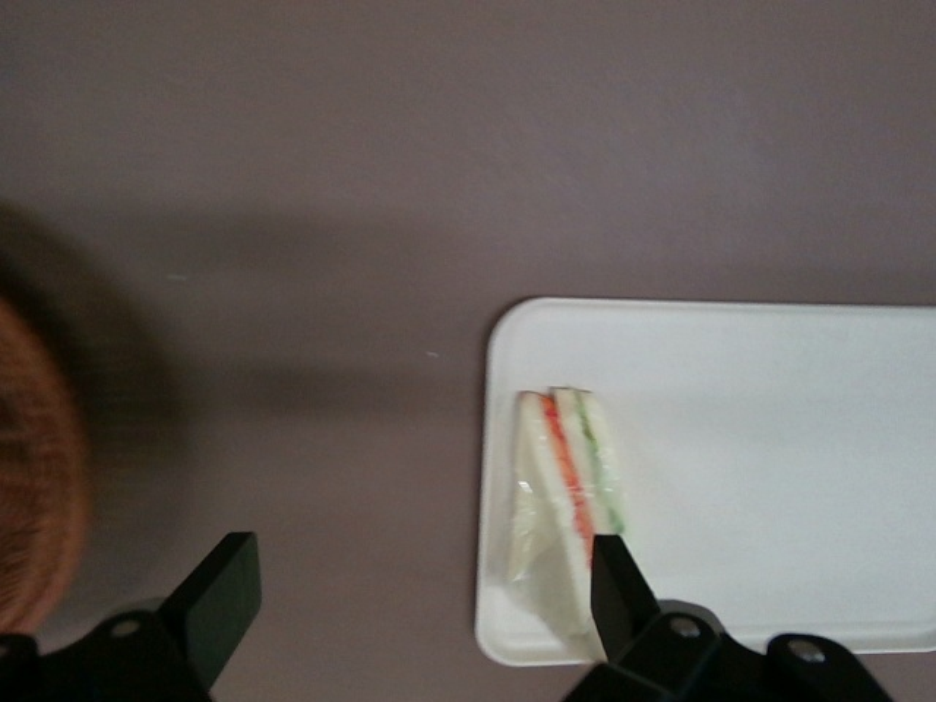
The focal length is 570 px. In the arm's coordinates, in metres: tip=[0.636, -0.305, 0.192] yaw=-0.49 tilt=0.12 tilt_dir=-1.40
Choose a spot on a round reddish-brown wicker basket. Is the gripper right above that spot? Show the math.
Round reddish-brown wicker basket: at (44, 446)
Going straight down, the gripper lands at: (427, 365)
Gap right in the picture ≈ -0.192 m
Gap up in the picture ≈ -0.021 m
Picture right, in the arm's axes = (cos(yaw), sin(yaw)) = (cos(-0.49), sin(-0.49)) = (0.882, -0.471)
Picture up, in the arm's axes = (-sin(yaw), cos(yaw)) = (0.471, 0.882)
Move = gap right × picture right + gap up × picture up = -0.192 × (0.882, -0.471) + (-0.021) × (0.471, 0.882) = (-0.179, 0.072) m
Goal = tip + move = (0.636, -0.305) + (-0.179, 0.072) = (0.457, -0.233) m
Distance to move = √((-0.179)² + 0.072²) = 0.193 m
Lined up (within 0.02 m)? 0.193 ≥ 0.02, so no
